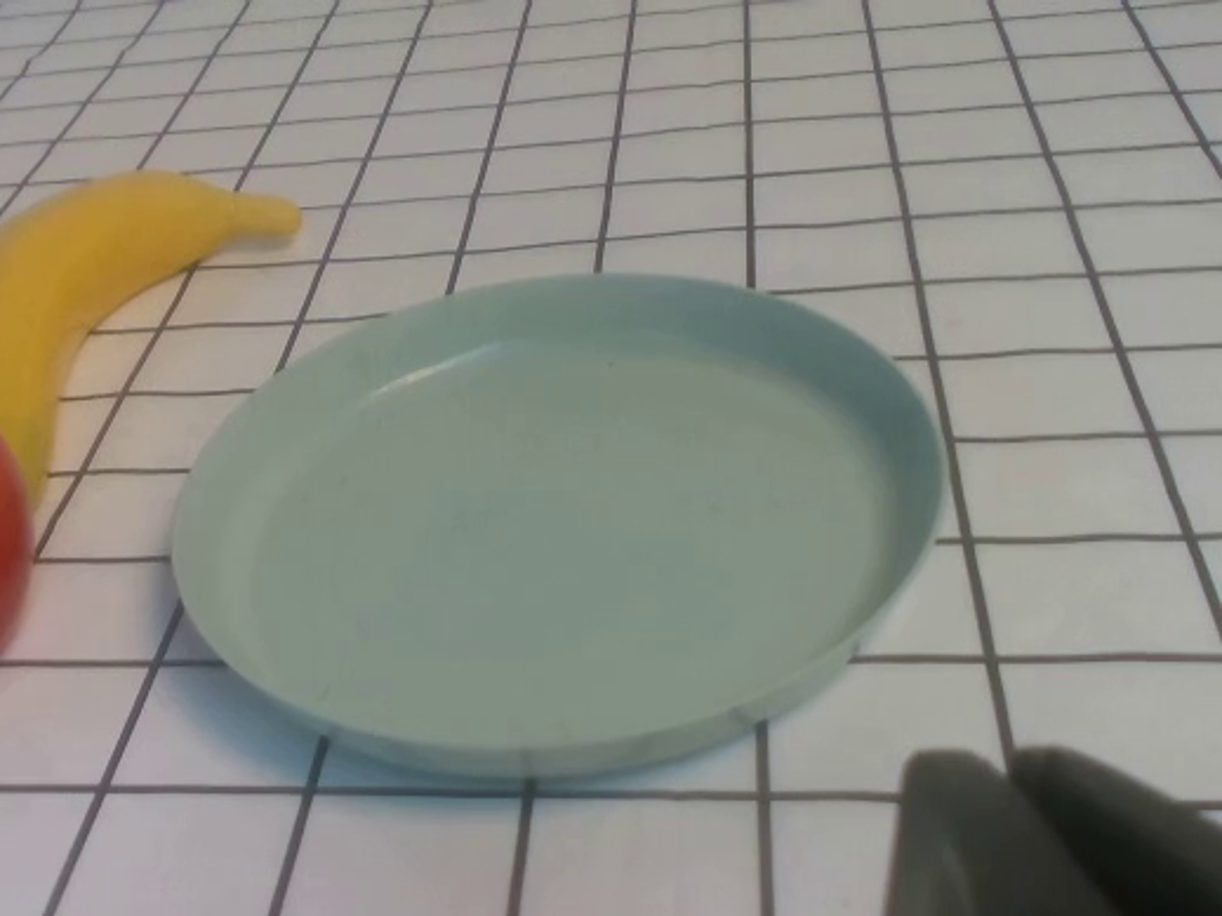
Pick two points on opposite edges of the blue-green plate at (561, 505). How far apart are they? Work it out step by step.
Actual size ≈ 18.6 cm
Edge pixels: (174, 555), (942, 501)
Size in pixels = √((942 − 174)² + (555 − 501)²) = 770 px
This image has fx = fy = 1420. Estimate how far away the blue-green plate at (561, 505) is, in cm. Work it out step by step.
Depth = focal length × actual size ÷ size in pixels = 1420 × 18.6 ÷ 770 = 34.3 cm
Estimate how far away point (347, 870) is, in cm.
29.5
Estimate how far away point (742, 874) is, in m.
0.280
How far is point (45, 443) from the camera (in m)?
0.410
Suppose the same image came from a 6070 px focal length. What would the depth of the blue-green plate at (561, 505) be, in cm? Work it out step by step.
Depth = focal length × actual size ÷ size in pixels = 6070 × 18.6 ÷ 770 = 146.6 cm
